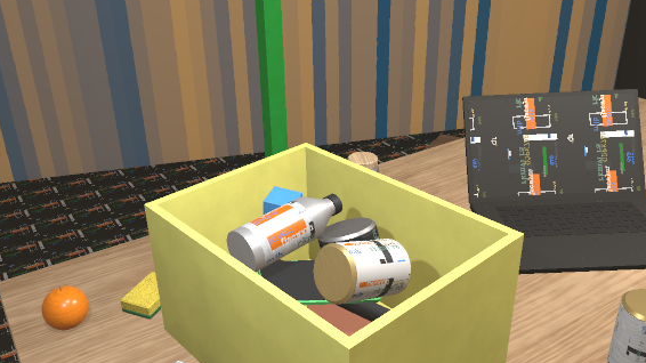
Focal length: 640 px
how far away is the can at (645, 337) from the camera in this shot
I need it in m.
0.827 m
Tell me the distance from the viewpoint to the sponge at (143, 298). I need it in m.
1.005 m
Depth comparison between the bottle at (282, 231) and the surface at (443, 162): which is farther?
The surface at (443, 162)
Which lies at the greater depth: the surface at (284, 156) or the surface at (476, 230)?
The surface at (284, 156)
